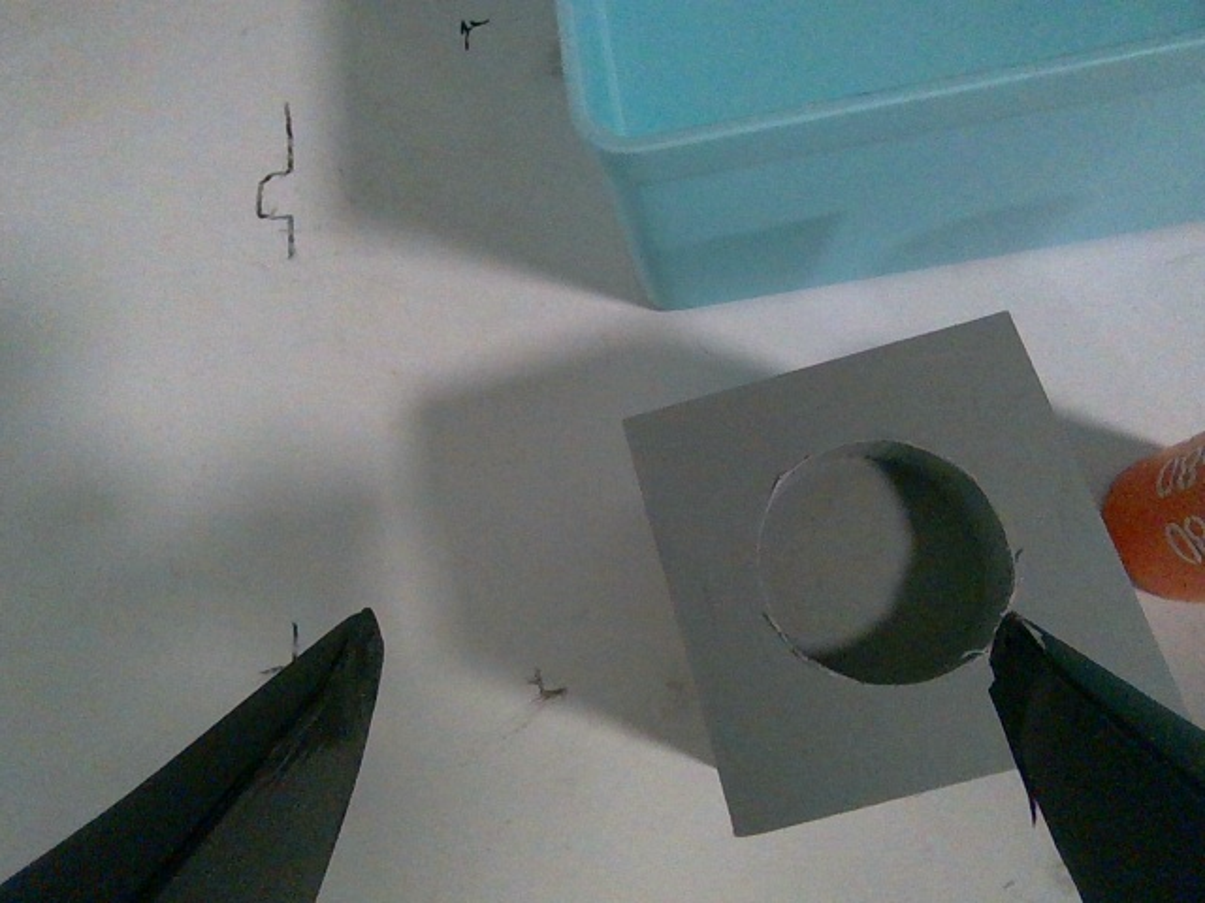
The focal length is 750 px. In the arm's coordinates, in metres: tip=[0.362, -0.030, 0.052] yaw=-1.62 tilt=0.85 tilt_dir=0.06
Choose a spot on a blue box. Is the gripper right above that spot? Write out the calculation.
Blue box: pixel (787, 145)
Going straight down, the gripper lands at: (675, 653)
Gap right in the image ≈ 0.027 m
Gap up in the image ≈ 0.106 m
Image right, in the arm's axes = (cos(yaw), sin(yaw)) = (cos(-1.62), sin(-1.62)) = (-0.049, -0.999)
Image up, in the arm's axes = (-sin(yaw), cos(yaw)) = (0.999, -0.049)
Move = gap right × image right + gap up × image up = 0.027 × (-0.049, -0.999) + 0.106 × (0.999, -0.049) = (0.105, -0.032) m
Goal = tip + move = (0.362, -0.030) + (0.105, -0.032) = (0.467, -0.062) m
Length of the move = √(0.105² + (-0.032)²) = 0.110 m
Lined up (within 0.02 m)? 0.110 ≥ 0.02, so no
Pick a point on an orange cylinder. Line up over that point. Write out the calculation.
Orange cylinder: pixel (1153, 512)
Going straight down, the gripper lands at: (675, 653)
Gap right in the image ≈ 0.127 m
Gap up in the image ≈ 0.041 m
Image right, in the arm's axes = (cos(yaw), sin(yaw)) = (cos(-1.62), sin(-1.62)) = (-0.049, -0.999)
Image up, in the arm's axes = (-sin(yaw), cos(yaw)) = (0.999, -0.049)
Move = gap right × image right + gap up × image up = 0.127 × (-0.049, -0.999) + 0.041 × (0.999, -0.049) = (0.035, -0.129) m
Goal = tip + move = (0.362, -0.030) + (0.035, -0.129) = (0.397, -0.159) m
Length of the move = √(0.035² + (-0.129)²) = 0.134 m
Already lined up (within 0.02 m)? 0.134 ≥ 0.02, so no
